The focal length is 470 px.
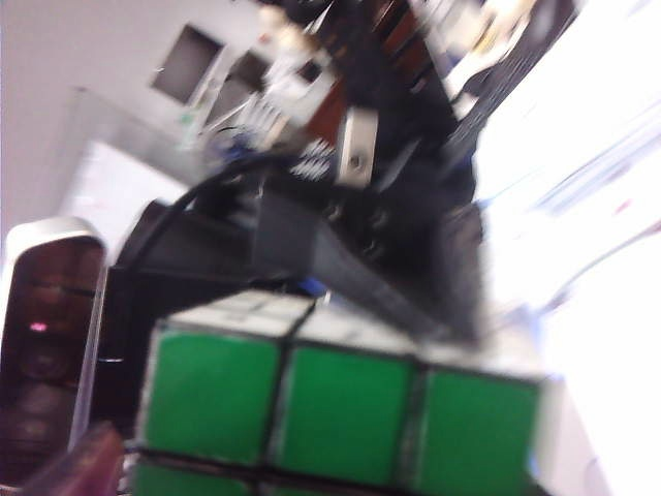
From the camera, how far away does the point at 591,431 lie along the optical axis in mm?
410

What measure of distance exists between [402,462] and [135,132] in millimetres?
2987

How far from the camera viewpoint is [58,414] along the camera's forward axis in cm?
14.8

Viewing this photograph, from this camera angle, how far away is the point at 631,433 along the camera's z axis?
1.252ft

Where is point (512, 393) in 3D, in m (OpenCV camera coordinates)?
(0.030, 0.025, 0.080)

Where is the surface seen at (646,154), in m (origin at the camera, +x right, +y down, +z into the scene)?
(0.297, -0.088, 0.453)

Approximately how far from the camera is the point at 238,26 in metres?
2.61

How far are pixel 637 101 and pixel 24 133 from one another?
310.9 centimetres

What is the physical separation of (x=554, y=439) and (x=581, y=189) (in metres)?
0.25

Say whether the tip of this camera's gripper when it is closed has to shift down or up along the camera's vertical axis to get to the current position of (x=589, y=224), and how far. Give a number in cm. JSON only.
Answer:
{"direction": "up", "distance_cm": 5.9}

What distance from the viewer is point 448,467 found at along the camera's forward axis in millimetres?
80

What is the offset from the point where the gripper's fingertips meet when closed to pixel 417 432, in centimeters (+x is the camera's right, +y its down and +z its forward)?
(2.3, -0.6, -1.6)

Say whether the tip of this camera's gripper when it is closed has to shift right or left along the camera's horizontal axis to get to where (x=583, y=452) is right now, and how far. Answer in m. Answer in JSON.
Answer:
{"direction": "right", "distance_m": 0.222}

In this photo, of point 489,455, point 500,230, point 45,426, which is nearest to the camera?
point 489,455

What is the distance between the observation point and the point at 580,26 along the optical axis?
518mm

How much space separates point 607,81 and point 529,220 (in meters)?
0.16

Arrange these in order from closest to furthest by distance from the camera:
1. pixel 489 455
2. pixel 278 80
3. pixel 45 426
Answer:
pixel 489 455, pixel 45 426, pixel 278 80

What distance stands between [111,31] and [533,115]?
2694 mm

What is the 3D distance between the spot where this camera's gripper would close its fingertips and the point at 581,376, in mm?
428

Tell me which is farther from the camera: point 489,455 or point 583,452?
point 583,452

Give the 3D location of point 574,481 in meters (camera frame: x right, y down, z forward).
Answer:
(0.203, 0.200, 0.401)

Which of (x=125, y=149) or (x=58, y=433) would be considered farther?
(x=125, y=149)

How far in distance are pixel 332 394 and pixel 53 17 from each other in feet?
10.30

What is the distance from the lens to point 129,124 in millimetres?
2722

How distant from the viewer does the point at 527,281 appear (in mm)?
537

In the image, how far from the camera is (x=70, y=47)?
2.58 m

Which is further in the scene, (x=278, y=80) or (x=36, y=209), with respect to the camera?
(x=36, y=209)
